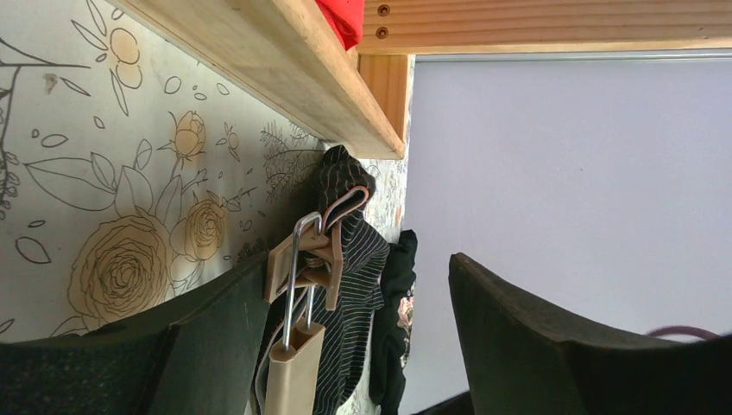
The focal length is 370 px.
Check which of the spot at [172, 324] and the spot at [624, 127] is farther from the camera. spot at [624, 127]
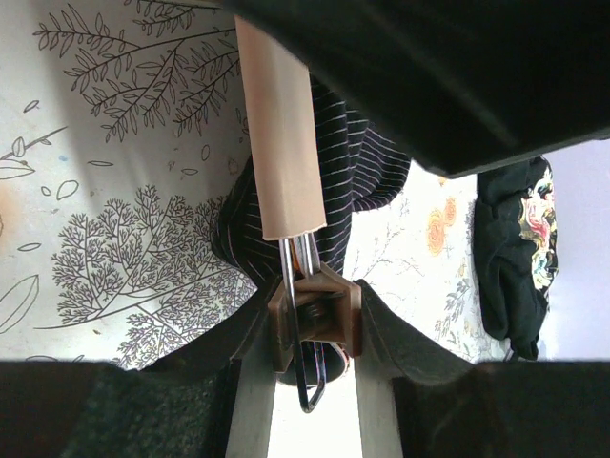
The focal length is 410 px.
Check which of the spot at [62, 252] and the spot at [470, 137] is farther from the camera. spot at [62, 252]
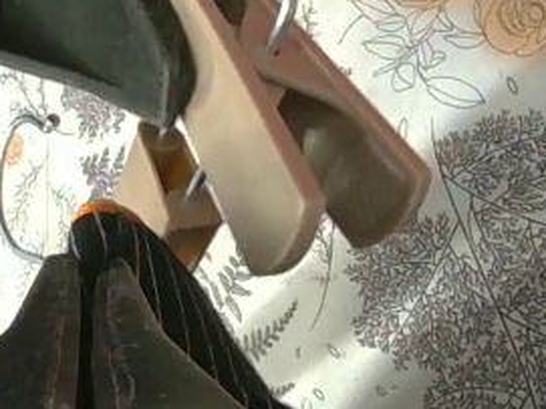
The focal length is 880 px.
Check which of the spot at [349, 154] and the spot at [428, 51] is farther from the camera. spot at [428, 51]
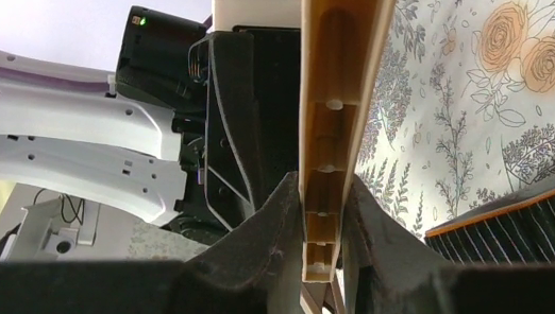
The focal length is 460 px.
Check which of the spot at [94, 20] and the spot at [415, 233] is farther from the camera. spot at [94, 20]
